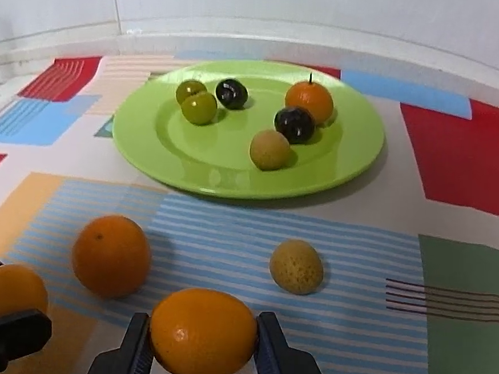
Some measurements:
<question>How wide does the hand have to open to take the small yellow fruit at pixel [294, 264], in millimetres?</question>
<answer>About 26 mm, judging by the image.</answer>
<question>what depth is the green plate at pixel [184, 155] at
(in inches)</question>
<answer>Roughly 9.9 in.</answer>
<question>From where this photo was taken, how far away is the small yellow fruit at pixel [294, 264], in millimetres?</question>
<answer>It's about 163 mm away.</answer>
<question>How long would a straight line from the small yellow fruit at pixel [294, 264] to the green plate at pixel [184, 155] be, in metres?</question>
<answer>0.127 m</answer>
